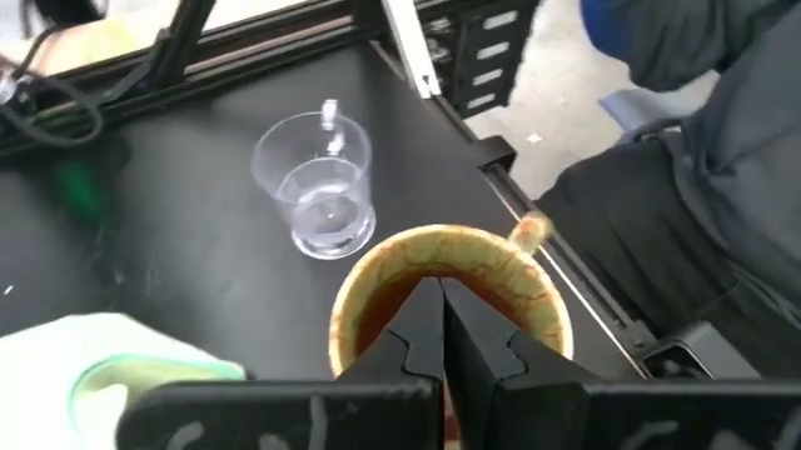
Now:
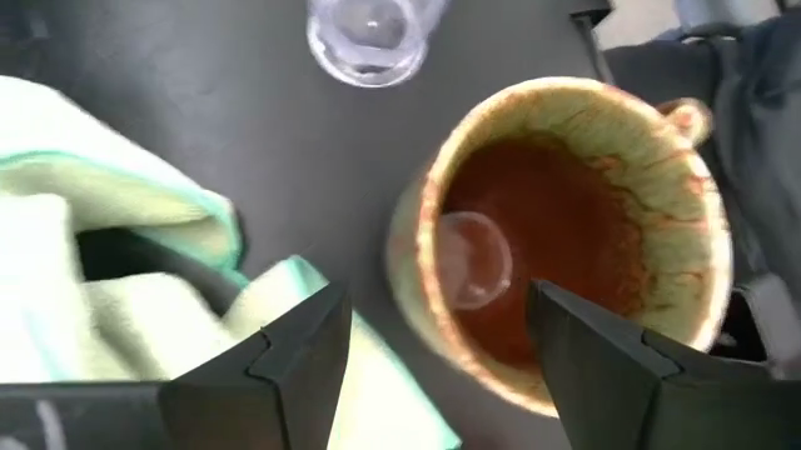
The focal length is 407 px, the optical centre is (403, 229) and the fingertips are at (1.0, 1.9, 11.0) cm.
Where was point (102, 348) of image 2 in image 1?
out of view
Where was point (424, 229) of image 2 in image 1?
[333, 346]
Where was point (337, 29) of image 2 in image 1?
[306, 228]
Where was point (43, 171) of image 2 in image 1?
[114, 370]
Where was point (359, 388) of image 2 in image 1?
out of view
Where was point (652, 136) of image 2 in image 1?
[493, 248]
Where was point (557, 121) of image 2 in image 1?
[431, 254]
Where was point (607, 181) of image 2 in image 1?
[490, 284]
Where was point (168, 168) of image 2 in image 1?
[197, 351]
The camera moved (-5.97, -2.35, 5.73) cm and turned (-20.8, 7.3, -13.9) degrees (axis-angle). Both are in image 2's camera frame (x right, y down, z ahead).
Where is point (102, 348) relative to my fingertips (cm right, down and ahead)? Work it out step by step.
Match in image 1: out of view, so can't triangulate
Depth by eye ≈ 13.5 cm
Right of the camera ≈ -10.2 cm
Down from the camera ≈ 4.0 cm
From the fingertips = (right, down, depth) - fingertips = (-10.2, 4.0, 13.5) - (1.0, 1.9, 11.0) = (-11.2, 2.1, 2.5) cm
Between the fingers? no
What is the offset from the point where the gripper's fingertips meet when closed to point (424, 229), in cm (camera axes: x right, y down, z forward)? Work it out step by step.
Match in image 1: (333, 346)
Lens distortion: small
With the camera's turn undone = (333, 346) rotated by (20.8, -7.3, 13.9) degrees = (272, 171)
Shift in x = 272 - 424 = -152 px
Pixels from centre = 272 - 403 = -131 px
Depth = (focal length * move right - pixels from centre * move ahead) / shift = (407 * (-5.97) - (-131) * 5.73) / (-152) = (-2429.79 - (-750.63)) / (-152) = -1679.16 / (-152) = 11.0 cm
Right of the camera = (x - centre x) * depth / focal length = (424 - 403) * 11.0 / 407 = 0.6 cm
Down from the camera = (y - centre y) * depth / focal length = (229 - 229) * 11.0 / 407 = 0.0 cm
From the fingertips = (right, down, depth) - fingertips = (0.6, 0.0, 11.0) - (1.0, 1.9, 11.0) = (-0.4, -1.9, 0.0) cm
Between the fingers? maybe
